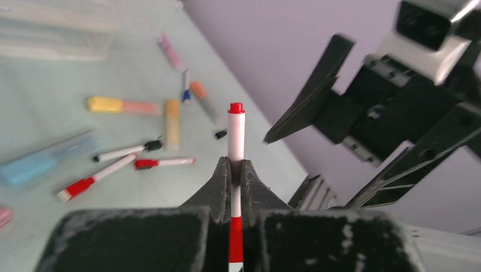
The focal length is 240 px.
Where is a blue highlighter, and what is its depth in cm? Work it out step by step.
Location: (19, 171)
Endpoints: (45, 148), (53, 168)
Size in the image = √((53 − 45)² + (168 − 148)²) = 22 px
True size ≈ 2.5 cm
Distance = focal length × true size / size in the image = 240 × 2.5 / 22 = 27.3 cm
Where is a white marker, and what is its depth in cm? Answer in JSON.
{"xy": [152, 145], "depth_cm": 38.4}
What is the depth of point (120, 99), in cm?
38.5
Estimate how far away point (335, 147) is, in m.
0.691
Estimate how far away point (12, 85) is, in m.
0.306
